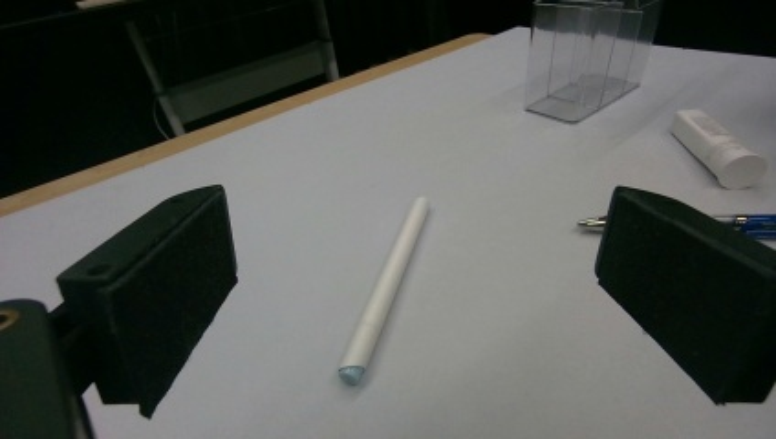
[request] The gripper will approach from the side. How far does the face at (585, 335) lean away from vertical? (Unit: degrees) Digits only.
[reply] 90
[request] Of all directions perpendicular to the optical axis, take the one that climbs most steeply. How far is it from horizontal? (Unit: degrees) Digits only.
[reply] 52
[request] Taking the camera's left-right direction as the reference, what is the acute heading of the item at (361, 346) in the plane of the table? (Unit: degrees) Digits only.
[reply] 72
